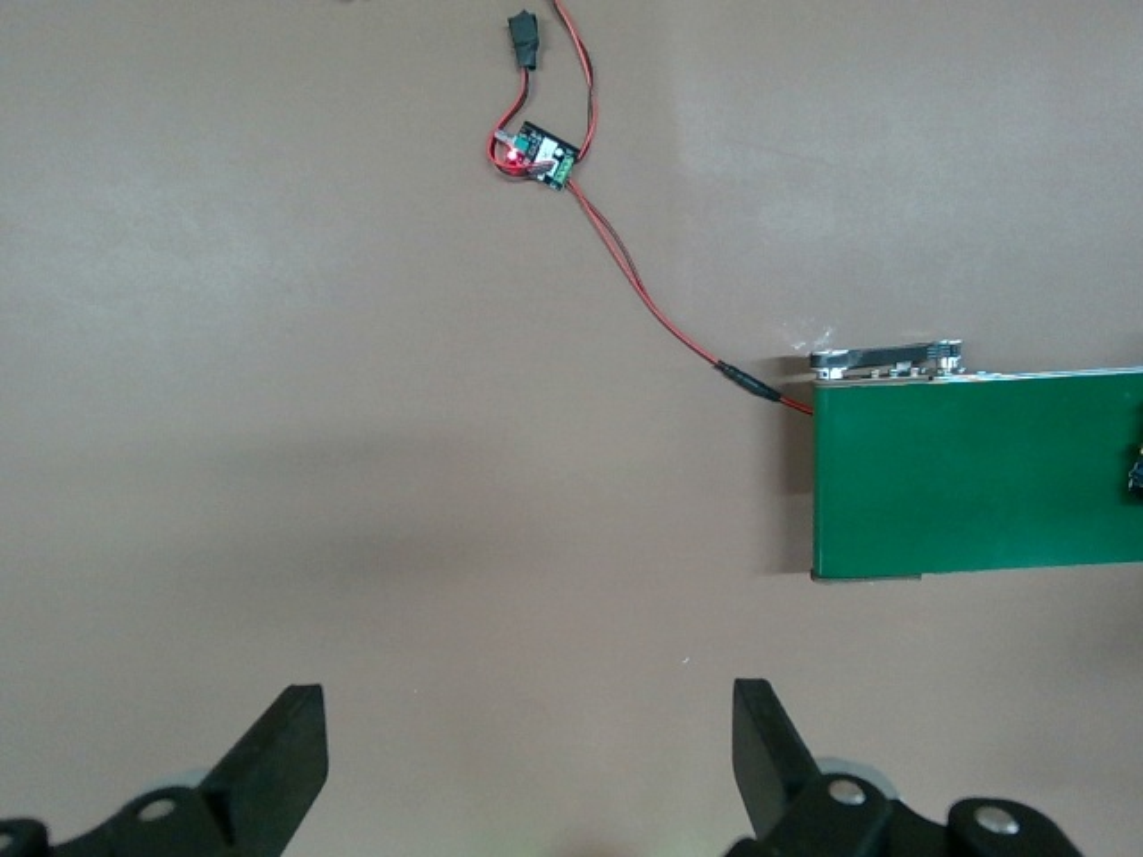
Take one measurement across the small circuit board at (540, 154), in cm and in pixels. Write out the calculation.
True size ≈ 4.8 cm
Edges: (515, 141), (570, 171)
Apparent size = sqrt((570 - 515)^2 + (171 - 141)^2) = 63 px
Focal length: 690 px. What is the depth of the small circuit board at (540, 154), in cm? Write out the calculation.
Depth = focal length * true size / apparent size = 690 * 4.8 / 63 = 52.6 cm
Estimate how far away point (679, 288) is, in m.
0.563
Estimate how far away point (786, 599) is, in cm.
61.1
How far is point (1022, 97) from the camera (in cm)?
52.8
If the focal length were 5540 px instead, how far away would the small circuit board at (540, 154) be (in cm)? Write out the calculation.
Depth = focal length * true size / apparent size = 5540 * 4.8 / 63 = 422.1 cm
